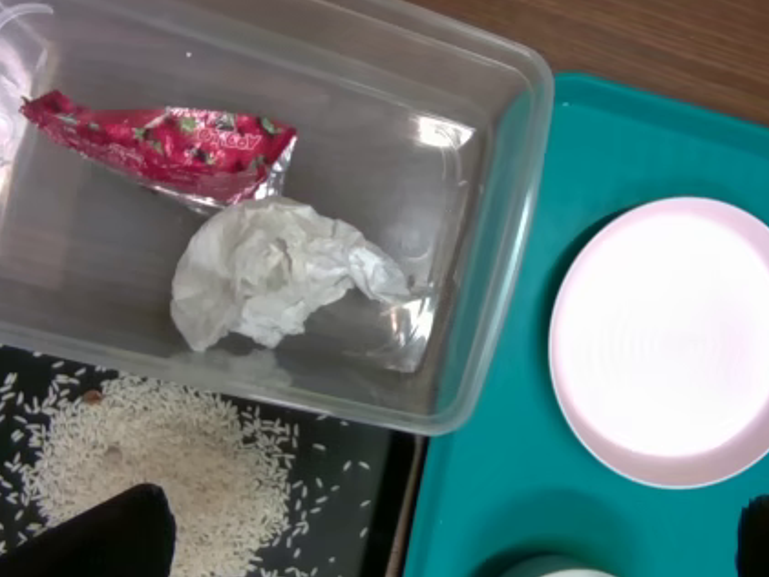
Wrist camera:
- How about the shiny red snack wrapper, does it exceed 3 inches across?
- No.
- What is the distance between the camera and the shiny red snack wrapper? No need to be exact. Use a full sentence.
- The camera is 12 inches from the shiny red snack wrapper.
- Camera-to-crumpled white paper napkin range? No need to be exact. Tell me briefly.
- Looks like 13 inches.
